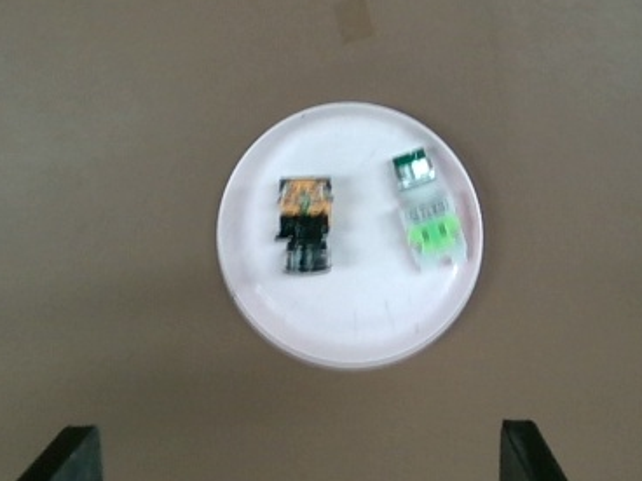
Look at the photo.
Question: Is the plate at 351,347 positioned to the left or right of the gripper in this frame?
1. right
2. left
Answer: 1. right

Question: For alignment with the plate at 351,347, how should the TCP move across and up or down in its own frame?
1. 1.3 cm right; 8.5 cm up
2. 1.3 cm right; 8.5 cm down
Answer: 2. 1.3 cm right; 8.5 cm down

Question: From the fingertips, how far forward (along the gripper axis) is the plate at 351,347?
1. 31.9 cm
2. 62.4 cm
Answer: 1. 31.9 cm

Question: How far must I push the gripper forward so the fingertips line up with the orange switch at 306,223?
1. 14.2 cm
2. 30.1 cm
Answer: 2. 30.1 cm

